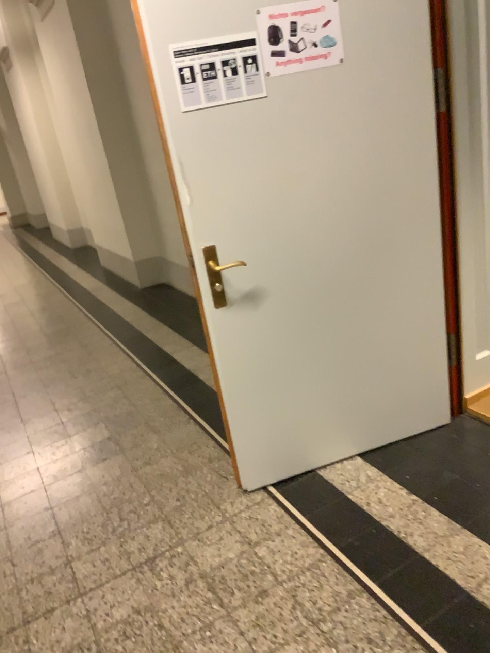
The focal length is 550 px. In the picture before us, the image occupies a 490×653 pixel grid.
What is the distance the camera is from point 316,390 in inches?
90.1

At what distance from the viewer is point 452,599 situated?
168cm

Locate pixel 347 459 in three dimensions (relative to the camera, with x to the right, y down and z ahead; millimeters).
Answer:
(456, 617, 2410)

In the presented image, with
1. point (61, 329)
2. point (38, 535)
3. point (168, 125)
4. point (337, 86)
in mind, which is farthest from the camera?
point (61, 329)

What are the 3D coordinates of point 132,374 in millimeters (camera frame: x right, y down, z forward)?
(-757, 379, 3723)

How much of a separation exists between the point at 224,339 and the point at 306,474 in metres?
0.74

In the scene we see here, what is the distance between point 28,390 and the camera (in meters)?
3.79

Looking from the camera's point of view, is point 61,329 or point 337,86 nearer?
point 337,86

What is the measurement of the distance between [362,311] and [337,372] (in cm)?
28

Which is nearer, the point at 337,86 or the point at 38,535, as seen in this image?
the point at 337,86

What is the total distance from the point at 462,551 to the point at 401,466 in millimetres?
493

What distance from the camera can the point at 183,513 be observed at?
2285mm

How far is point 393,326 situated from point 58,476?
1762 mm

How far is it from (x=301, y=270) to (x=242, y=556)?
1086 millimetres

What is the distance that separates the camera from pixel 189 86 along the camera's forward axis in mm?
1797

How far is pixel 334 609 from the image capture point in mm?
1716

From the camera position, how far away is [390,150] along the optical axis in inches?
81.6

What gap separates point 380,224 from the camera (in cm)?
215

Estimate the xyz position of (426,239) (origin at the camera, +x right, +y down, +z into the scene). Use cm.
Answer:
(75, -33, 223)

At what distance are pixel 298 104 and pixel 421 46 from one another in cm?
53

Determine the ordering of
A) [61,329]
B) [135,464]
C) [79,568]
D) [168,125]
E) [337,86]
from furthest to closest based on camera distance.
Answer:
[61,329]
[135,464]
[79,568]
[337,86]
[168,125]

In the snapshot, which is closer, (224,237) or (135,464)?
(224,237)

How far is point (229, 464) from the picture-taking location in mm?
2453
